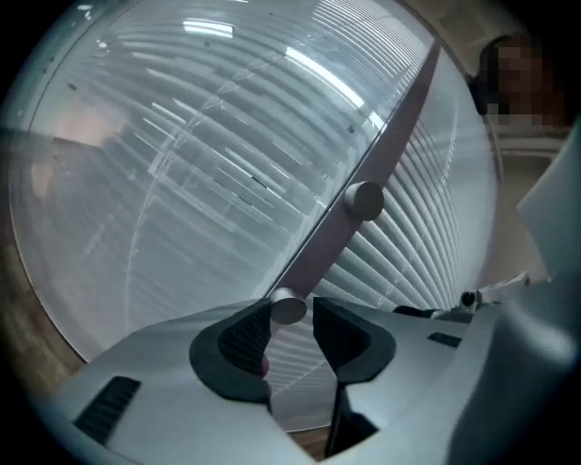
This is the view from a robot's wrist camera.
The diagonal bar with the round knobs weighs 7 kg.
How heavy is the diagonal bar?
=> The diagonal bar weighs 7 kg.
Please tell me the depth of the point at <363, 204> as seen from the camera. (Unit: metres)
=> 0.095 m
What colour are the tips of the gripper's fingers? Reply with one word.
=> Black
Measure the point at <363, 204> to pixel <266, 193>, straight line. (Unit: metres)
=> 0.082 m
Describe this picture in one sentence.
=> A gripper with dark fingertips is held in front of a shiny, ridged surface crossed by a bar with two round knobs.
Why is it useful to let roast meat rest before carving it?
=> Resting helps the meat hold on to more of its juices when it is cut.
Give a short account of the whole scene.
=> A pale gripper reaches up from the bottom of a wide-angle view towards a large, shiny surface with many pale ridges. A flat bar with round knobs runs diagonally across it, and bright lights reflect off the surface. Someone with a blurred-out face is at the upper right.
